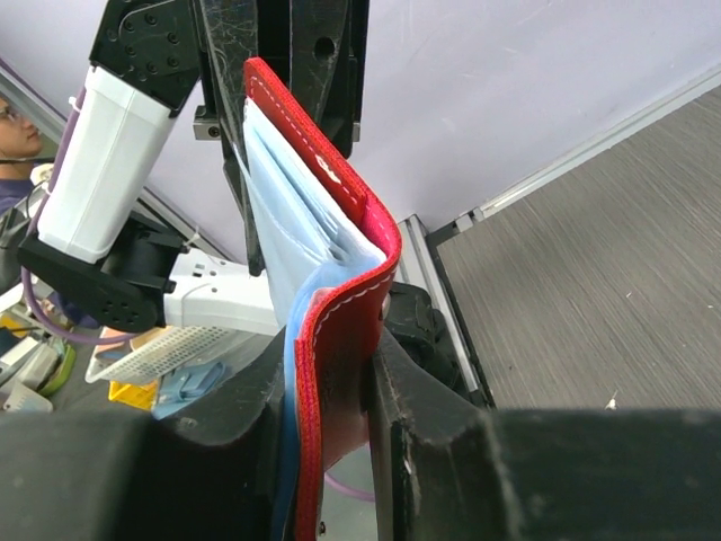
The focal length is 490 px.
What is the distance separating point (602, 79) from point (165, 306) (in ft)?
2.09

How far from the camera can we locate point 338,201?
0.381 ft

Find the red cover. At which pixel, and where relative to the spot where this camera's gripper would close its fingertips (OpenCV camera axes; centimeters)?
[354, 321], offset (0.7, -0.9, -4.1)

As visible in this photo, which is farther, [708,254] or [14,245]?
[14,245]

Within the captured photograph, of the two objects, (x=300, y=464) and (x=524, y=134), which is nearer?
(x=300, y=464)

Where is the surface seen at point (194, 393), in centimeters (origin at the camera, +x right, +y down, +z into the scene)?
(-27.0, 20.0, 77.9)

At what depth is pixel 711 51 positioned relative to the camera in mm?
669

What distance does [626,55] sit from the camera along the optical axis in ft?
2.17

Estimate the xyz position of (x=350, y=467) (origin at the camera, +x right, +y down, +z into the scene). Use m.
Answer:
(-0.011, 0.228, 0.560)

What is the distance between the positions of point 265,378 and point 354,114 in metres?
0.16

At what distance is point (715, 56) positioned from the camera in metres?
0.67

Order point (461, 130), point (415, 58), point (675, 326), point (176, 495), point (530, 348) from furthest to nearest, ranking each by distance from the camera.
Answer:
point (461, 130) > point (415, 58) > point (530, 348) > point (675, 326) > point (176, 495)

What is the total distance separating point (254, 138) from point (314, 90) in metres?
0.07

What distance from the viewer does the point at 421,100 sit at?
0.67 meters

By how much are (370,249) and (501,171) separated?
0.70 meters

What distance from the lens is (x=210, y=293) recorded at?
43.4 cm

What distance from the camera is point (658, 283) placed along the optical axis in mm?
492

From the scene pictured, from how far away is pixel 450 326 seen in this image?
1.989 feet
